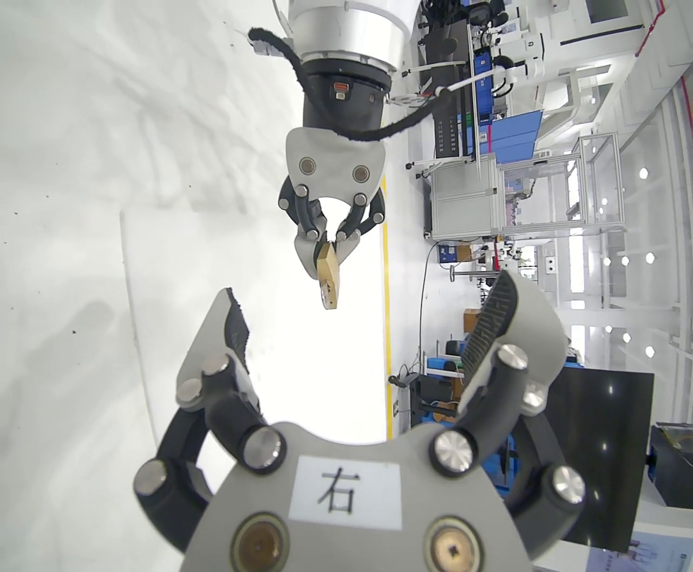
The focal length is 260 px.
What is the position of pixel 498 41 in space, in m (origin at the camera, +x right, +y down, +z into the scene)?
(1.912, -3.053, 3.171)

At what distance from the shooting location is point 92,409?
0.171 m

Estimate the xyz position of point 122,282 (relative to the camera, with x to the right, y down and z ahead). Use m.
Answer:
(-0.183, 0.007, 0.192)

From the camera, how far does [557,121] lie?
583.0 cm

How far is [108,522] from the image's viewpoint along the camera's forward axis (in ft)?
0.552

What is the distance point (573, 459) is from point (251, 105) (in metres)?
2.694

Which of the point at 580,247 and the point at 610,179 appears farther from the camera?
the point at 580,247

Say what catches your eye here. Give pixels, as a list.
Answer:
- lock (326, 280)

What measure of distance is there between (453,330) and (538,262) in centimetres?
304.0

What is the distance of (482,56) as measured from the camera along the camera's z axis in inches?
95.24

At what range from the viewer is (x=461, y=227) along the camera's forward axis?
303.0cm

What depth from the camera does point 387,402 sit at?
7.238 feet

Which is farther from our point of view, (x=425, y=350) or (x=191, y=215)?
(x=425, y=350)

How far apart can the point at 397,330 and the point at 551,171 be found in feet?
7.989

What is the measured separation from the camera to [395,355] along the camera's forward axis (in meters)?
2.387

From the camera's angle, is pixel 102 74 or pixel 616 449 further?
pixel 616 449

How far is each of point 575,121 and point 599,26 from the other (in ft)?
6.126

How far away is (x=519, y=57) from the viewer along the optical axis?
307.8cm
